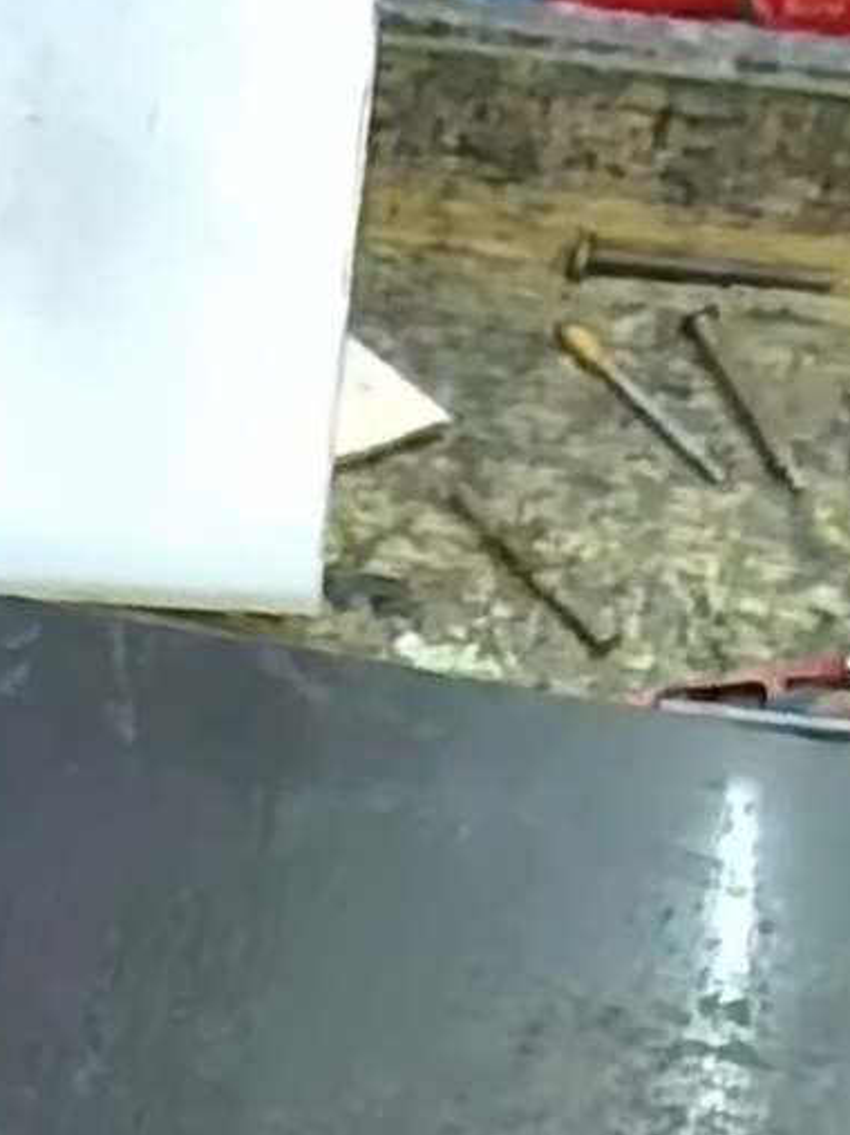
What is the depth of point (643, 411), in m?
0.531
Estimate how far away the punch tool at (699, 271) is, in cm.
57.0
